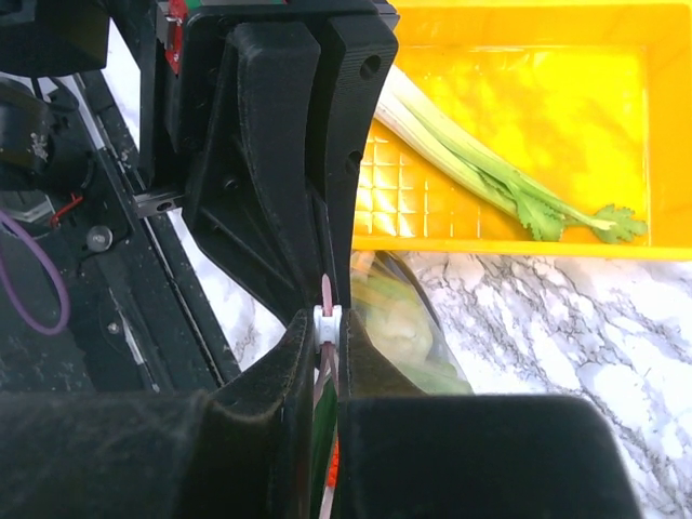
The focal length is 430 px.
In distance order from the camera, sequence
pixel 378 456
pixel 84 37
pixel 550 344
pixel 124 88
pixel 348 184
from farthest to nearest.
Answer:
1. pixel 124 88
2. pixel 550 344
3. pixel 84 37
4. pixel 348 184
5. pixel 378 456

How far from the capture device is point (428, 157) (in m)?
0.43

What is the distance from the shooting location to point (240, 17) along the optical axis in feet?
0.33

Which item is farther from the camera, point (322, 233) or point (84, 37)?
point (84, 37)

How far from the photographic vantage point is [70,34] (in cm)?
17.6

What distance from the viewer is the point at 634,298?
0.42 m

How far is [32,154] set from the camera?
0.38 meters

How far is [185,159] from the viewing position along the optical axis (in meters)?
0.16

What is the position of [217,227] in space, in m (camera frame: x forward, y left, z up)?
(0.174, 0.054, 0.014)

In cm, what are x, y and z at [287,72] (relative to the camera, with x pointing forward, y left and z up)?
(10.7, 1.6, 4.8)

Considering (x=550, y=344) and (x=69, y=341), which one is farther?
(x=69, y=341)

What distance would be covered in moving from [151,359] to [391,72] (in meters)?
0.39

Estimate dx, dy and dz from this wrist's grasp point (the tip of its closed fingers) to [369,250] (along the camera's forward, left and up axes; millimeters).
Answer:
(238, -25, 30)

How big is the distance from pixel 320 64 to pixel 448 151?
1.047 ft

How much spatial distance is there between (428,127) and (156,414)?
42.4 centimetres

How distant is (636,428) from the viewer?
1.343 feet

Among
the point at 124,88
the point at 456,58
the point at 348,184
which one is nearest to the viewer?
the point at 348,184

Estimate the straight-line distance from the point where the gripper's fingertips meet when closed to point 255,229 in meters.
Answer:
0.05

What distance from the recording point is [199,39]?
100 millimetres

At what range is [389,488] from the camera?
0.03 m

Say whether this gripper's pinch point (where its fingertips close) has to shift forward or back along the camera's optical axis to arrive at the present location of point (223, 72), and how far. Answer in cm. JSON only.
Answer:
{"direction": "back", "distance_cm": 4.0}

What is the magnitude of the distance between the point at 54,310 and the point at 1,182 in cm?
15.7

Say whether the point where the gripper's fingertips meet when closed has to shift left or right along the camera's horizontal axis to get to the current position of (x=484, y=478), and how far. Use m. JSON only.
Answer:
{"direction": "right", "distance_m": 0.016}

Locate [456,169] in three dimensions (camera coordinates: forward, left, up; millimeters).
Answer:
(418, -106, 91)

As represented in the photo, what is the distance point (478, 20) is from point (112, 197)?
43.3 centimetres

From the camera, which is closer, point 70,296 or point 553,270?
point 553,270

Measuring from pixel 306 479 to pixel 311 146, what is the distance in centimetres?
9.7
